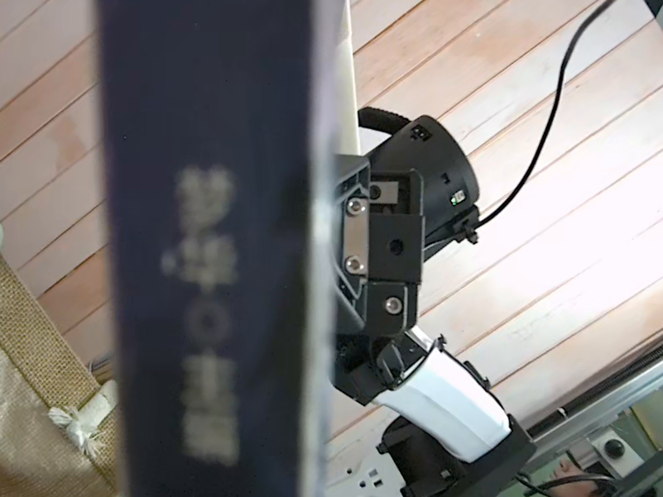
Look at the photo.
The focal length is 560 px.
Which is closer to the camera if you compare the spot at pixel (577, 316) and the spot at pixel (12, 348)? Answer in a sentence.
I'd say the spot at pixel (12, 348).
I want to know how far the spot at pixel (464, 131) is from the camera. Roughly is fine. Tell me briefly.
Around 822 mm.
What is the distance between the camera and the spot at pixel (630, 69)? Roughly is fine. Answer in a sentence.
The spot at pixel (630, 69) sits about 834 mm away.
Estimate the distance between the camera and the spot at pixel (441, 101). Roughly is fine. Answer in a sentence.
It's 815 mm away.
At what distance from the camera does the spot at pixel (564, 234) appear? Roughly is fine. Tell me briefly.
Maybe 846 mm.
does the camera sit more than 1000 mm from the spot at pixel (601, 396)
Nope
